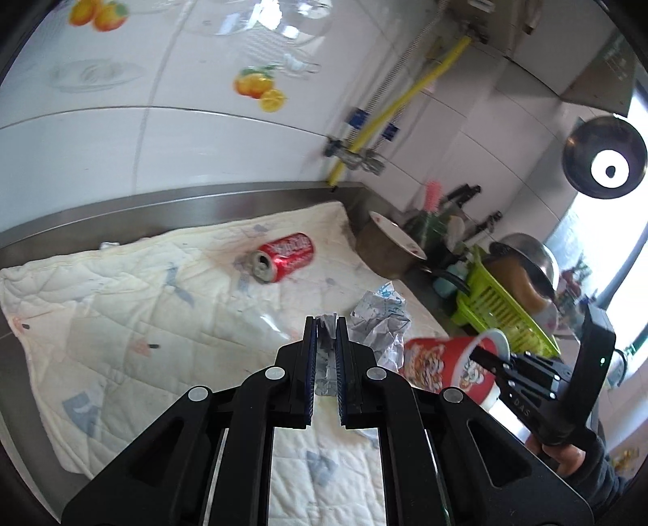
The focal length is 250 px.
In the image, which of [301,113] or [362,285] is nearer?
[301,113]

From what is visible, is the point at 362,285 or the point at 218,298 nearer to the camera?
the point at 218,298

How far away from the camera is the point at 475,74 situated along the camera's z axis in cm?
46.6

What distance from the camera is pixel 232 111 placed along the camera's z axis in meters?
0.26

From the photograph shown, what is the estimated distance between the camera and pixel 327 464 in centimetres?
21.7

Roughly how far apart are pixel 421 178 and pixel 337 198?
0.853ft

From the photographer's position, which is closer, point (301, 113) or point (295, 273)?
point (301, 113)

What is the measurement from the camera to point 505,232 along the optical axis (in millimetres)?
740

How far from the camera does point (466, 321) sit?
2.042 ft

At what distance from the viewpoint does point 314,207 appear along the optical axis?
0.57 metres

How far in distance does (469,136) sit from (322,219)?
647mm

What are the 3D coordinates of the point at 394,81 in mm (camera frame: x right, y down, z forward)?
(155, -405, 440)

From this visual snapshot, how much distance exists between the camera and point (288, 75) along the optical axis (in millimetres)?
274

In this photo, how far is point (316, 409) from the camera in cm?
27.2

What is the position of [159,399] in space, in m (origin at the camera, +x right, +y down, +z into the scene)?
(-0.171, 0.143, 0.184)

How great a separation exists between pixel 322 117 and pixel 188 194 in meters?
0.27

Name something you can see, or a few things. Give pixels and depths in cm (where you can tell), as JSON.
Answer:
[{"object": "crumpled wrapper", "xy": [379, 320]}, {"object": "red soda can", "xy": [284, 255], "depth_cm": 37.5}]

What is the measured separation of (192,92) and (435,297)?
2.461 feet
